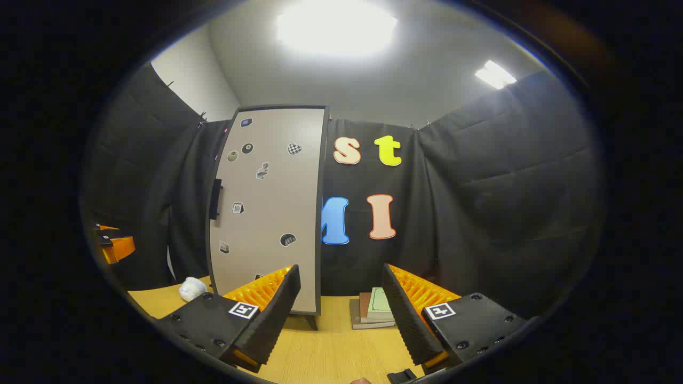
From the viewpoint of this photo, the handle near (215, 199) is 41.0 cm away.
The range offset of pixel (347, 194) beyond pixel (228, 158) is 53.3 cm.
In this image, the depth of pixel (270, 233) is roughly 44.0 cm.
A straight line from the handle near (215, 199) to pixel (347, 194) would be 72.5 cm long.
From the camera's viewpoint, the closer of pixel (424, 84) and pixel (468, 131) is pixel (468, 131).
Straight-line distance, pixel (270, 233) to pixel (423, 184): 90.3 cm.
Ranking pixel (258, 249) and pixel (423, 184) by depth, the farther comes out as pixel (423, 184).
